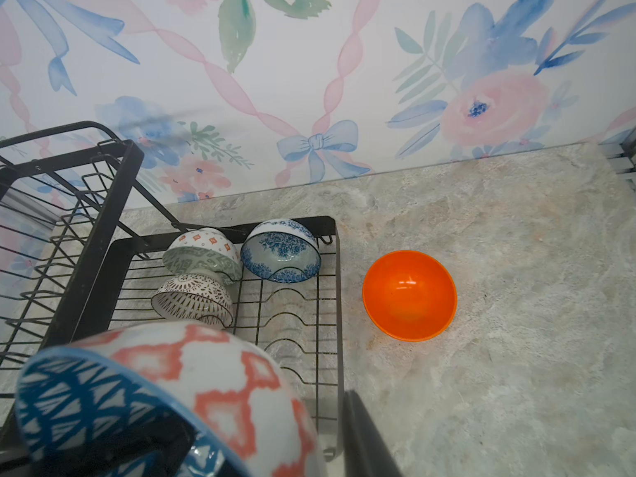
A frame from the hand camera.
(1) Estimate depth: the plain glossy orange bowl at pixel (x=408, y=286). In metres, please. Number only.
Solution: 0.380
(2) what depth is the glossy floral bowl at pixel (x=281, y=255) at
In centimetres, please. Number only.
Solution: 45.7
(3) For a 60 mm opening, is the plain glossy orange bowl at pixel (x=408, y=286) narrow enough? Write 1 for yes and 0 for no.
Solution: 0
